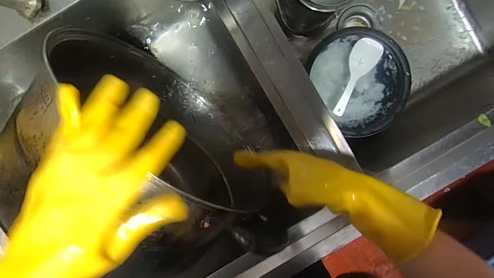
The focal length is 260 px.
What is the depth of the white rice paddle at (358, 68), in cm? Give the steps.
Edges: (379, 42), (332, 112)
Real span ≈ 18.8 cm
Span in the image = √((379 - 332)² + (112 - 42)²) = 84 px
Depth = focal length × real span / span in the image = 260 × 18.8 / 84 = 58.2 cm
